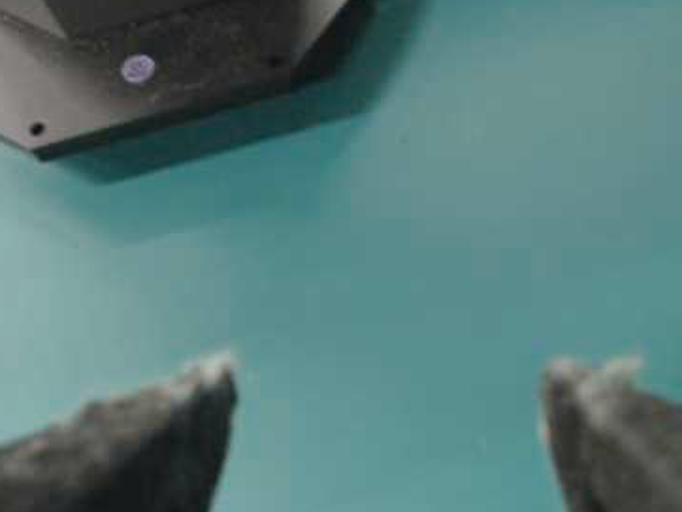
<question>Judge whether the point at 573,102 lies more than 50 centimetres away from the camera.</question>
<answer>No.</answer>
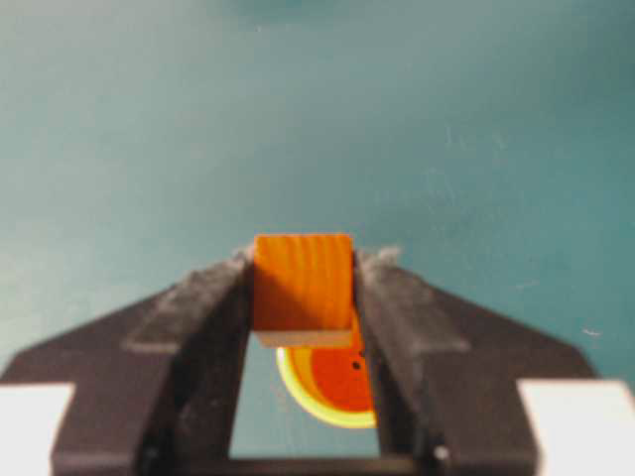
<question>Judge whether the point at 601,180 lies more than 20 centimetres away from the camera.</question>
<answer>Yes.</answer>
